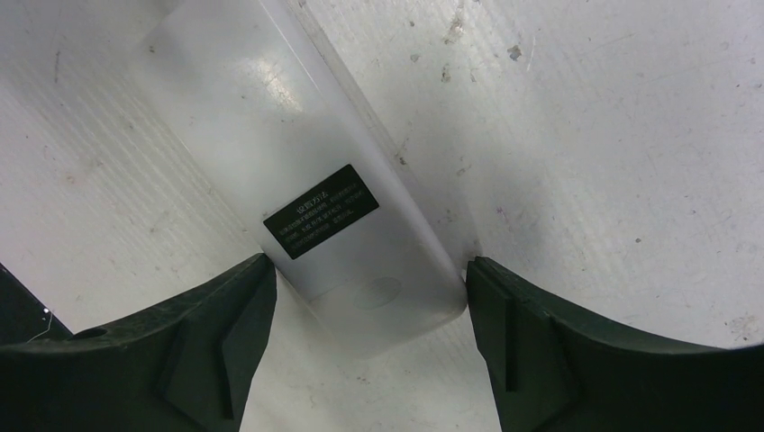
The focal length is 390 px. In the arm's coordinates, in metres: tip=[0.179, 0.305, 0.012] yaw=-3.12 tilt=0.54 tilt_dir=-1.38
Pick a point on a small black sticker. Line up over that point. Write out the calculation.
Small black sticker: pixel (338, 202)
Spot straight below the gripper: (371, 263)
Error right in the picture ≈ -0.009 m
Error up in the picture ≈ 0.028 m
Picture right, in the arm's axes = (cos(yaw), sin(yaw)) = (cos(-3.12), sin(-3.12)) = (-1.000, -0.022)
Picture up, in the arm's axes = (-sin(yaw), cos(yaw)) = (0.022, -1.000)
Move = error right * picture right + error up * picture up = -0.009 * (-1.000, -0.022) + 0.028 * (0.022, -1.000) = (0.010, -0.028) m
New position = tip + move = (0.179, 0.305) + (0.010, -0.028) = (0.189, 0.277) m
Distance to move = sqrt(0.010^2 + (-0.028)^2) = 0.030 m
Lined up to begin with (within 0.02 m)? 0.030 >= 0.02, so no
